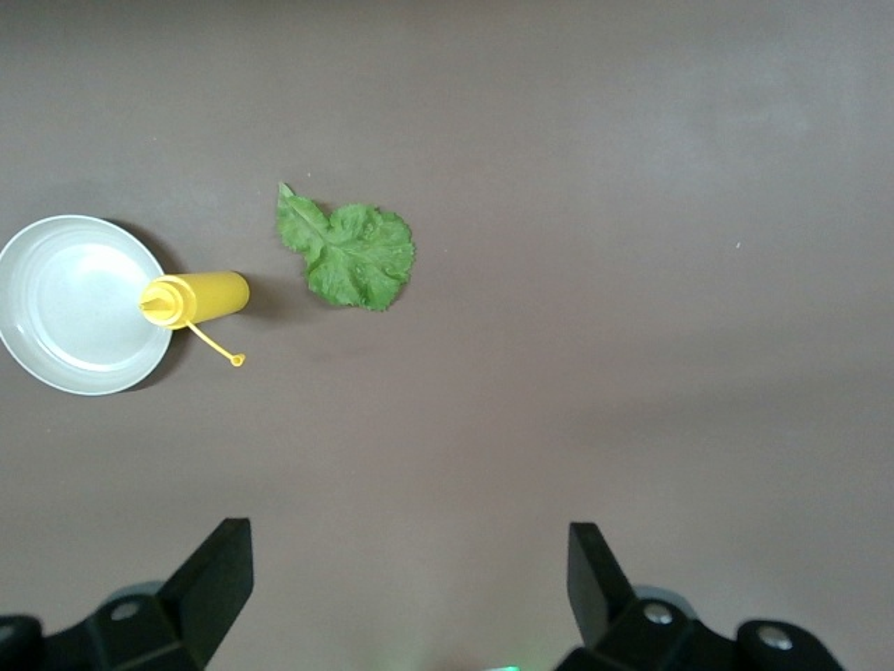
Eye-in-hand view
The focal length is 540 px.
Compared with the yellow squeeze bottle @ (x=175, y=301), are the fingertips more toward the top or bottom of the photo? bottom
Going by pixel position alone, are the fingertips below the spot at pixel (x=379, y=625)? no
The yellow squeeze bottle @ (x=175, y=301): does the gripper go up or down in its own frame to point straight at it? up
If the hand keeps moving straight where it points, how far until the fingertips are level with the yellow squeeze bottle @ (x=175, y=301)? 12.0 in
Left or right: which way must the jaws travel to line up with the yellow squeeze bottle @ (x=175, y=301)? left
